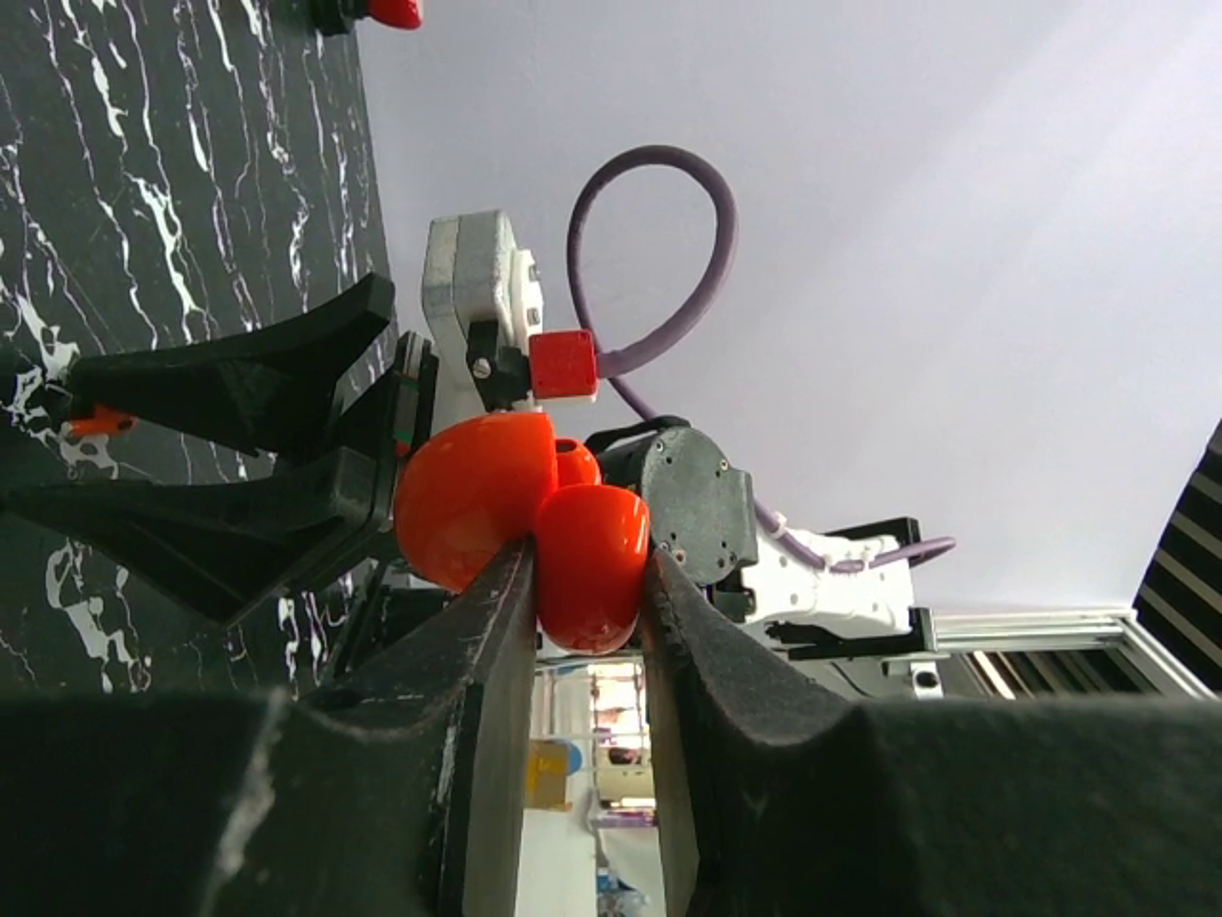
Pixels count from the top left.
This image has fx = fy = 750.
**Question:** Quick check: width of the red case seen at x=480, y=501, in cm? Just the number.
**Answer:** 2.5

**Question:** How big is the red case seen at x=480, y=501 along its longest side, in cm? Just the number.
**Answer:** 3.8

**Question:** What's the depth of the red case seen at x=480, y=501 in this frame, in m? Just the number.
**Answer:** 0.135

